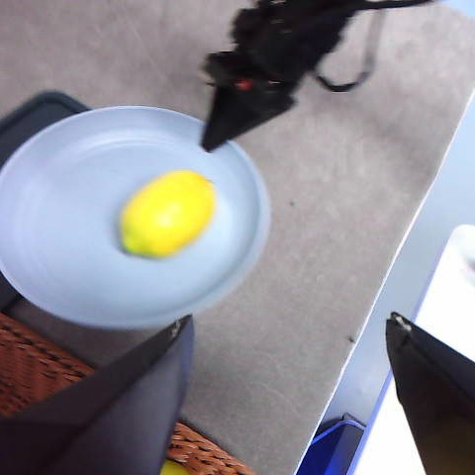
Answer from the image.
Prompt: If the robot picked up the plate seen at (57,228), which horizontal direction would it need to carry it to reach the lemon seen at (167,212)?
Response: Right.

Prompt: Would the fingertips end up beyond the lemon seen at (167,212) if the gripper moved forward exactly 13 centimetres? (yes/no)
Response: No.

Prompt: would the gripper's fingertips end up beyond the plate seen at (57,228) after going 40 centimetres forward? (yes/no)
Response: Yes.

